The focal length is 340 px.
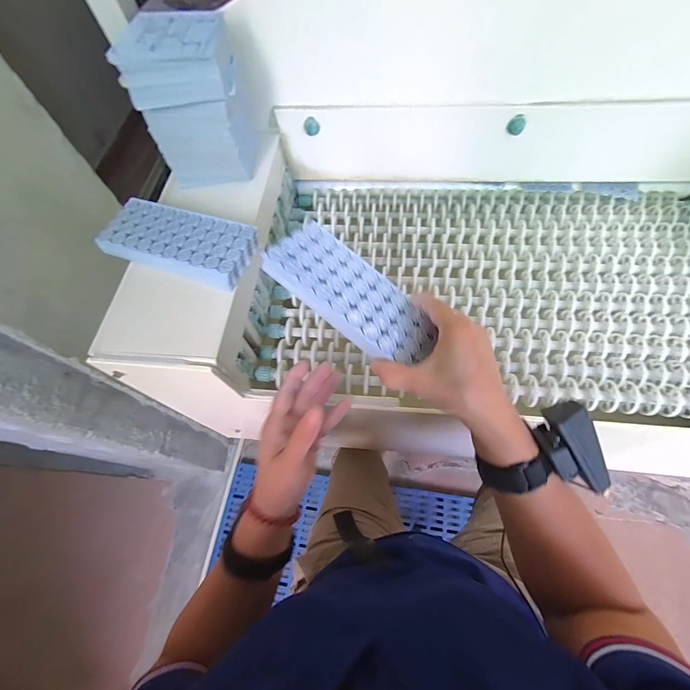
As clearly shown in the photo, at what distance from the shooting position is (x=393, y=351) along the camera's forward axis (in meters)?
0.310

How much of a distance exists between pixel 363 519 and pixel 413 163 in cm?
63.9

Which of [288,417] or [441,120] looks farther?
[441,120]

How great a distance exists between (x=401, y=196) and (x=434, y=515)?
1052 millimetres

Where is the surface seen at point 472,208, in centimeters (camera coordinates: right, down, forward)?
(22.4, -23.6, 58.8)

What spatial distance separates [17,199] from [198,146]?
33.1 centimetres

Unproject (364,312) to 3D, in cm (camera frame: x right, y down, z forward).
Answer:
(1.9, -3.0, 32.1)

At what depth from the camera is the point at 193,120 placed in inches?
16.14

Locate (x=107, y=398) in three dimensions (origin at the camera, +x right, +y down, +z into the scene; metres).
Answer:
(-0.505, 0.117, 0.724)

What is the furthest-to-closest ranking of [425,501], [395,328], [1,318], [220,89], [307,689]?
[425,501], [1,318], [220,89], [395,328], [307,689]

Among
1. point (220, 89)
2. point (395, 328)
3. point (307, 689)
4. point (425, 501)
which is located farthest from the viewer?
point (425, 501)

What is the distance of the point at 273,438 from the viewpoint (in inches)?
12.44

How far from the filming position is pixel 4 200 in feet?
1.698

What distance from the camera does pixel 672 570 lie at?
1172 millimetres

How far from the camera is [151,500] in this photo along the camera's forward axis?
1397 millimetres

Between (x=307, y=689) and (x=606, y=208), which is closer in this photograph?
(x=307, y=689)

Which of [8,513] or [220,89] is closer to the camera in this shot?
[220,89]

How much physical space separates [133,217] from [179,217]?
2.40 inches

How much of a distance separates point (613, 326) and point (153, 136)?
25.96 inches

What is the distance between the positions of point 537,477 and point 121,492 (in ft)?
5.255

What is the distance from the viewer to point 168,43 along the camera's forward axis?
0.365 meters

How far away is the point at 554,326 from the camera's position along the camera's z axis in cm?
46.6

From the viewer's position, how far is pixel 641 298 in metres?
0.481
